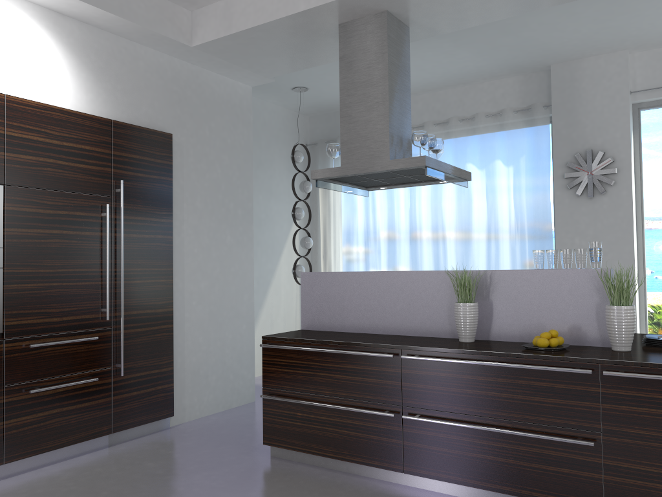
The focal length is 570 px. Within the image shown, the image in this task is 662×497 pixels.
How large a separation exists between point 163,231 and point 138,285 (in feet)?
1.66

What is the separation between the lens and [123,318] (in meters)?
4.39

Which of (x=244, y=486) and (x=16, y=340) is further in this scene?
(x=16, y=340)

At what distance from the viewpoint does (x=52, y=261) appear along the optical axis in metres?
3.99

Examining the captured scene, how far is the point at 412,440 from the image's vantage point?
3.41 m

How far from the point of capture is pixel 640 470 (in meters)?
2.75

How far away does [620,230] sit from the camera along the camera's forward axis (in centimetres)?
582

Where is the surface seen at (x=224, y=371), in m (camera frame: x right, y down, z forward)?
(-1.01, 1.16, 5.43)

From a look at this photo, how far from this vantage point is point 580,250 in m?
3.37

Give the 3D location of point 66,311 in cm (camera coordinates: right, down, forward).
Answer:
(-188, 45, 406)

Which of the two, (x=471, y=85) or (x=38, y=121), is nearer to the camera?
(x=38, y=121)

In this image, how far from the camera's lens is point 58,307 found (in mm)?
4012

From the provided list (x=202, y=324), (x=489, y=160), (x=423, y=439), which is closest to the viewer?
(x=423, y=439)

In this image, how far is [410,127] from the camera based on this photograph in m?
4.44

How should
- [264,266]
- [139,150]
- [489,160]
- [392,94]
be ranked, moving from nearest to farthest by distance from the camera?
[392,94] < [139,150] < [489,160] < [264,266]

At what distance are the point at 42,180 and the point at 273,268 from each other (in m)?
3.78

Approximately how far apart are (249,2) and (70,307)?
8.71 ft

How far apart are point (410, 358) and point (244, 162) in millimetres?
3123

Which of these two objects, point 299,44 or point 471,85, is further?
point 471,85

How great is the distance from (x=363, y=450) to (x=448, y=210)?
3.95 metres

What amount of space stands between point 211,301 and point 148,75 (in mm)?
2053

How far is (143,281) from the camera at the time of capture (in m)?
4.62

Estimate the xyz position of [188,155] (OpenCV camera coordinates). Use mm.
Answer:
(-1278, -832, 5142)
